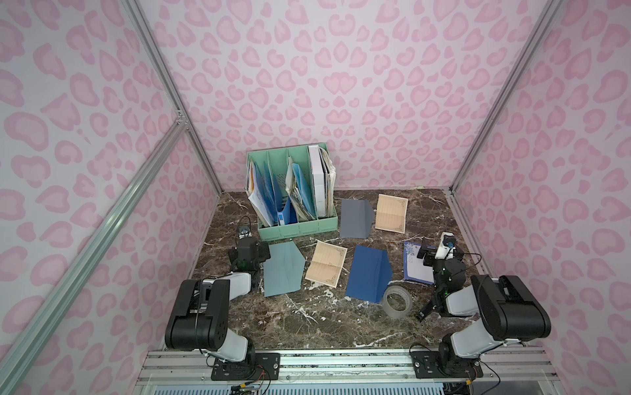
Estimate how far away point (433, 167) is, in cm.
117.7
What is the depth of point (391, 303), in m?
0.877
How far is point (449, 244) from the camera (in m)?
0.759
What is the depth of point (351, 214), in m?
1.135
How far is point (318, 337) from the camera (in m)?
0.806
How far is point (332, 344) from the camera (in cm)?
79.4
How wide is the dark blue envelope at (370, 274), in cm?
15.5
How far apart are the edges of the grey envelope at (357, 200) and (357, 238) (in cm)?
20.7
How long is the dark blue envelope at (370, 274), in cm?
21.8
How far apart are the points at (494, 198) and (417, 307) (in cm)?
55.4
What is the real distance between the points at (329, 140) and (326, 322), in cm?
72.4
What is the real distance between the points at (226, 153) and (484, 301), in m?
1.071
